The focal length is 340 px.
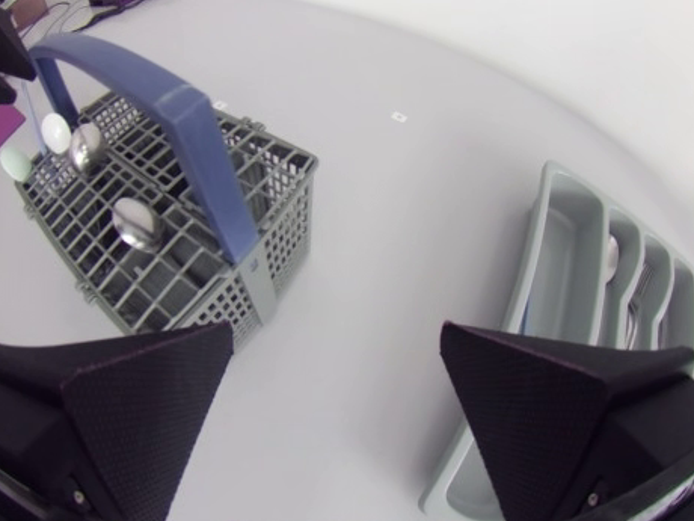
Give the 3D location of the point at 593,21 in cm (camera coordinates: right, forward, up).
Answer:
(40.5, 34.2, 37.7)

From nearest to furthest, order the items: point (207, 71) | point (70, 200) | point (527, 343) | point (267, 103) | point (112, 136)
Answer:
1. point (527, 343)
2. point (70, 200)
3. point (112, 136)
4. point (267, 103)
5. point (207, 71)

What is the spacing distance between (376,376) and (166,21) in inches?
30.40

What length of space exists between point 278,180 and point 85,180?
140mm

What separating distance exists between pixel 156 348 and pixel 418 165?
0.35 meters

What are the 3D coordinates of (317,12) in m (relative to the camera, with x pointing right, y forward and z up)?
(-0.057, 0.554, 0.492)

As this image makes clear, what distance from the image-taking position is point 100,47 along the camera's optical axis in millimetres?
98

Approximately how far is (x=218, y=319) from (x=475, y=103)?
458mm

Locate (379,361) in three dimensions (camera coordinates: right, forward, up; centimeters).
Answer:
(2.6, 26.8, -8.2)

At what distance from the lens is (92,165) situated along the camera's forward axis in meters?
0.17

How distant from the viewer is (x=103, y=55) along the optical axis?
96 mm

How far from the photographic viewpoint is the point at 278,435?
0.23 metres

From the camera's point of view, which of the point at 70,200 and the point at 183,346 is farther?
the point at 70,200

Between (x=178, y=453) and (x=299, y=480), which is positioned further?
(x=299, y=480)

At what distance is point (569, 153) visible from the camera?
42.4 cm

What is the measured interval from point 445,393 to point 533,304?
0.13 meters

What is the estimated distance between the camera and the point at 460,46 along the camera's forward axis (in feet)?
1.72

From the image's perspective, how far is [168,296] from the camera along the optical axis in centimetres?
15.4

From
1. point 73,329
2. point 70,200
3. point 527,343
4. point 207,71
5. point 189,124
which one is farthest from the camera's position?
point 207,71

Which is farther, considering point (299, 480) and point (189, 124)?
point (299, 480)

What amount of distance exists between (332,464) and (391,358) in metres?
0.10

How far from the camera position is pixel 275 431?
0.23m

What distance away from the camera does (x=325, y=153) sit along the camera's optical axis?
36.6 centimetres
